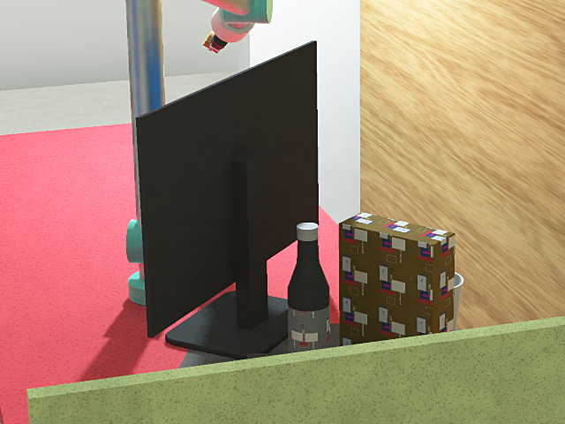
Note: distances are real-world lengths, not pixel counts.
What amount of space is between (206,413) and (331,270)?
1.188 meters

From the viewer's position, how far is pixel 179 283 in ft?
6.790

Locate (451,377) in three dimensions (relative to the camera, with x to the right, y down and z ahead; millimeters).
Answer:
(160, 156, 1370)

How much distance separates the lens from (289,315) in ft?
6.724

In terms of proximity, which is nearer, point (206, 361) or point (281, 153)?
point (206, 361)

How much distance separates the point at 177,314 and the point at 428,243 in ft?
1.221

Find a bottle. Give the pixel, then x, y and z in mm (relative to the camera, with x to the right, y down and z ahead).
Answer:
(308,296), at (36, 117, 2019)

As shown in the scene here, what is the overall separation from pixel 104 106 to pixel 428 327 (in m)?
4.061

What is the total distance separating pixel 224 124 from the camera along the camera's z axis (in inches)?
83.48

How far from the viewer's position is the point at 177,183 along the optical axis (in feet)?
6.644

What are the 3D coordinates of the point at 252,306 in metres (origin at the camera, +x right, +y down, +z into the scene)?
(-0.047, 0.145, 2.219)

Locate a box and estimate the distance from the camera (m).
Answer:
(394, 280), 2.079 m

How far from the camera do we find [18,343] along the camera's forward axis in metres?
2.225

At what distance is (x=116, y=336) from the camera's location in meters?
2.240

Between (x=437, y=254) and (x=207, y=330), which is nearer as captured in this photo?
(x=437, y=254)

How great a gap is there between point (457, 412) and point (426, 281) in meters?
0.668

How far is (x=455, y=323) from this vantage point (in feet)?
7.126

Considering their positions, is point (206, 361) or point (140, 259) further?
point (140, 259)

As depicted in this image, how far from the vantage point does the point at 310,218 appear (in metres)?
2.417
